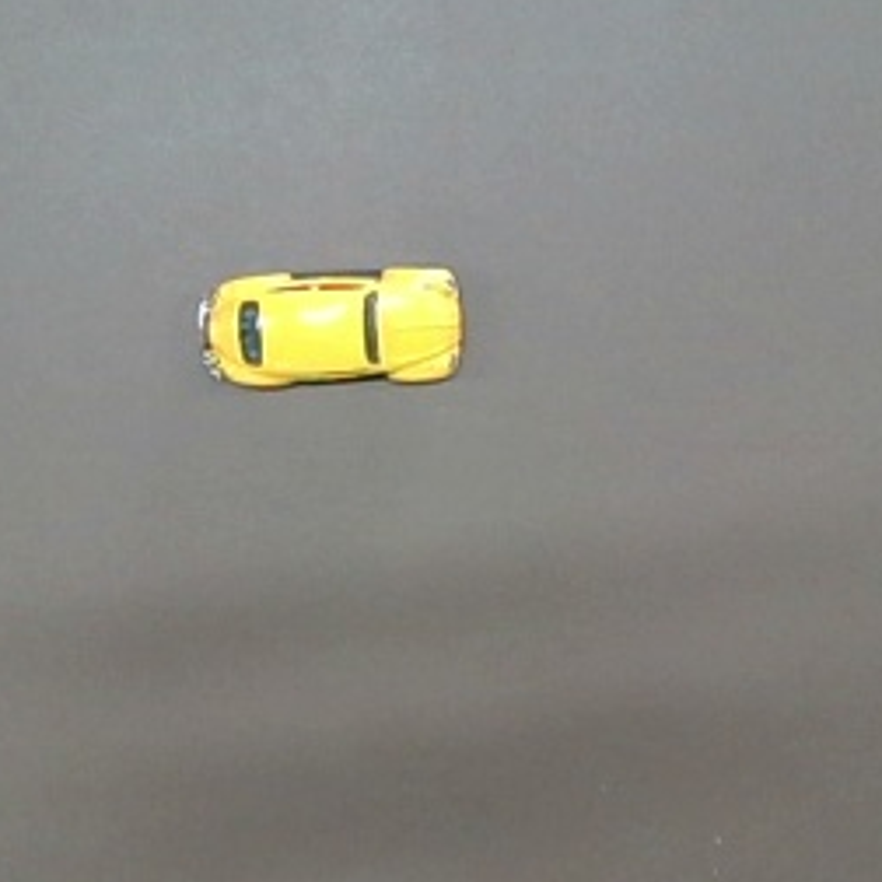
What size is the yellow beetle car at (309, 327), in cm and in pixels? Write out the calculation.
True span ≈ 11.1 cm
Edge pixels: (201, 330), (463, 324)
Span in the image = √((463 − 201)² + (330 − 324)²) = 262 px
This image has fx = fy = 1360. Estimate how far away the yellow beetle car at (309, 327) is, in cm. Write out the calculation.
Depth = focal length × true span ÷ span in the image = 1360 × 11.1 ÷ 262 = 57.6 cm
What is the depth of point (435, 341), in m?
0.575
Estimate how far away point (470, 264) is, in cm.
57.8
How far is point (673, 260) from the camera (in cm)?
57.9
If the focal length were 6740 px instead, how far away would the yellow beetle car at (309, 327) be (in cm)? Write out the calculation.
Depth = focal length × true span ÷ span in the image = 6740 × 11.1 ÷ 262 = 285.5 cm
